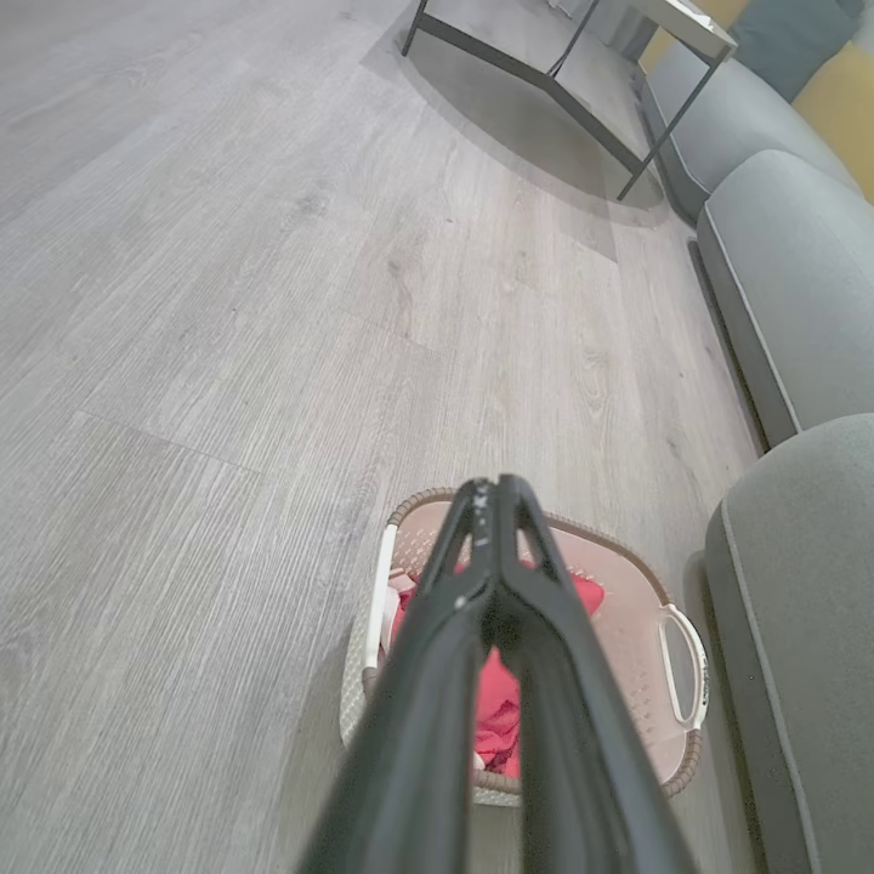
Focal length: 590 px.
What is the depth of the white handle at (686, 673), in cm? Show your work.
Real size ≈ 10.6 cm
Edges: (674, 605), (697, 728)
Size in the image = √((697 - 674)² + (728 - 605)²) = 125 px
Distance from the camera = focal length · real size / size in the image = 590 · 10.6 / 125 = 50.0 cm
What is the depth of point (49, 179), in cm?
74.5
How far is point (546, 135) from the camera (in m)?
1.796
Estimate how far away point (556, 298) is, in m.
1.179
